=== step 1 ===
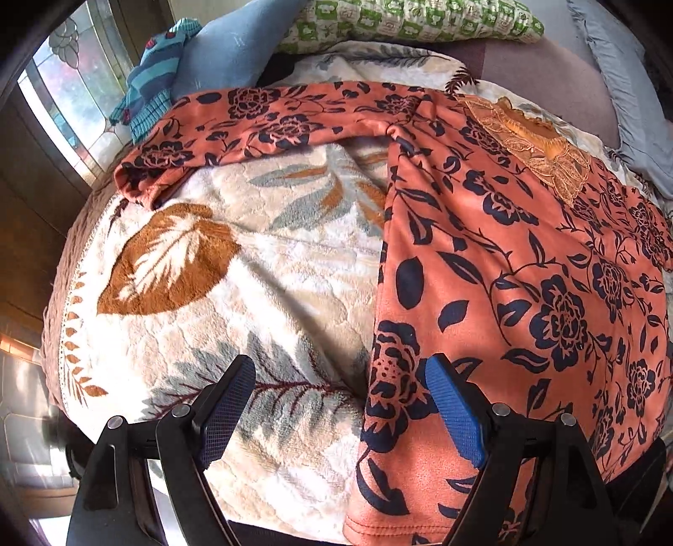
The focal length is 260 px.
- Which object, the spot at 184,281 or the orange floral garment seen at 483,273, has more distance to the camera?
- the spot at 184,281
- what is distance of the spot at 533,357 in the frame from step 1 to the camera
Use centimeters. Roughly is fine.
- 13 centimetres
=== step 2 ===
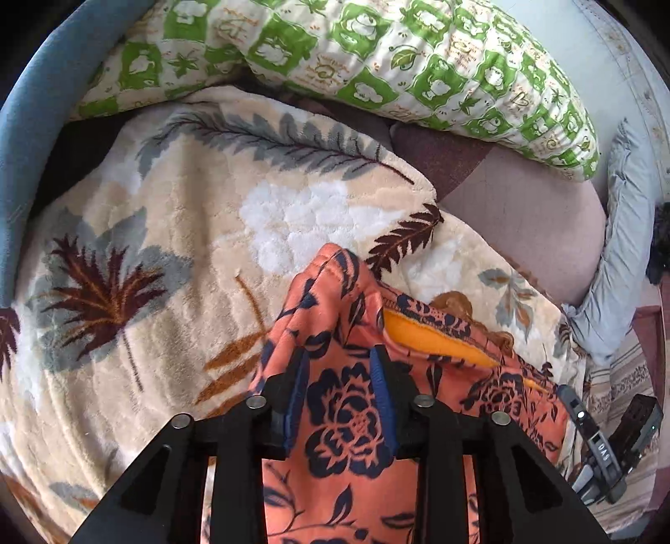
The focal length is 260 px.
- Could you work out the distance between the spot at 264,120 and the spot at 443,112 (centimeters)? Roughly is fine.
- 16 centimetres
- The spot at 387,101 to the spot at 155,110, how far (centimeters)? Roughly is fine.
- 22 centimetres
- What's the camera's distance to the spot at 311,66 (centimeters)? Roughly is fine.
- 15 centimetres
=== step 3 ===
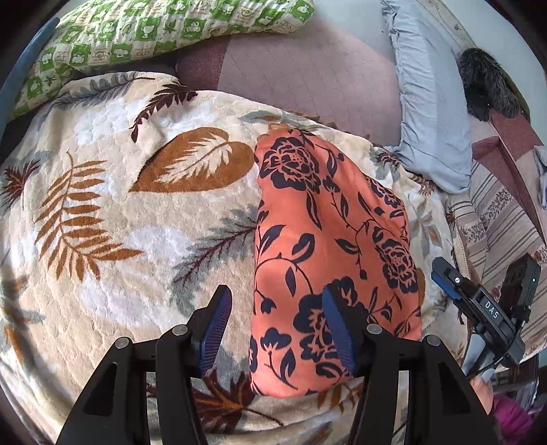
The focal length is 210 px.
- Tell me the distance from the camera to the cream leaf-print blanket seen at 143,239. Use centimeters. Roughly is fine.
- 19 centimetres
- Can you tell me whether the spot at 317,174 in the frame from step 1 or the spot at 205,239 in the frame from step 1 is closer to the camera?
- the spot at 205,239 in the frame from step 1
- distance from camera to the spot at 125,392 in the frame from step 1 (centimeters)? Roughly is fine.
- 14 centimetres
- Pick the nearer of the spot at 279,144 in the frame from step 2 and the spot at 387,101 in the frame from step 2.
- the spot at 387,101 in the frame from step 2
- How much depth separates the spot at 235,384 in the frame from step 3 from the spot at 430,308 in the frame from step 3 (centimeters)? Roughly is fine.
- 13 centimetres
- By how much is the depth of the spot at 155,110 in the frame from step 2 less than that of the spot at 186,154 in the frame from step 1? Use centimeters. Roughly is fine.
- 6 centimetres
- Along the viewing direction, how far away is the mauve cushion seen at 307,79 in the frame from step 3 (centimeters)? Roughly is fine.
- 33 centimetres
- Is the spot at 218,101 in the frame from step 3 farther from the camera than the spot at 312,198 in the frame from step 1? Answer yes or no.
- yes
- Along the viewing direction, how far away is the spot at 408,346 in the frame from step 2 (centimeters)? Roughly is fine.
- 19 centimetres
